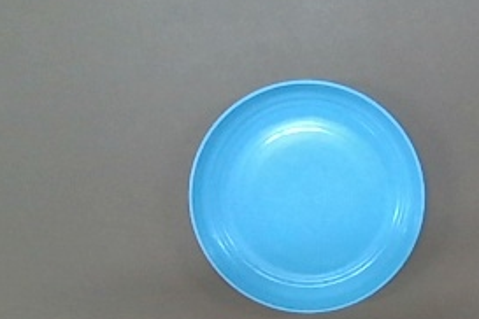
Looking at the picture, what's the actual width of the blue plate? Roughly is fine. 199 millimeters
